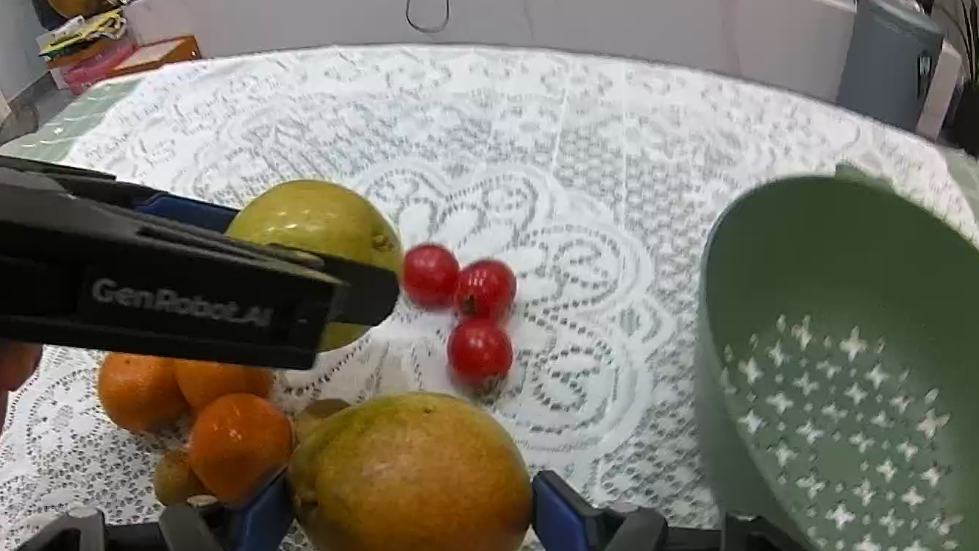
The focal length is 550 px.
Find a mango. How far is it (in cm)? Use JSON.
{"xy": [413, 491], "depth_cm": 11.4}
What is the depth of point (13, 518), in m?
0.23
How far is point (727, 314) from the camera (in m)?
0.21
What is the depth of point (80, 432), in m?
0.26
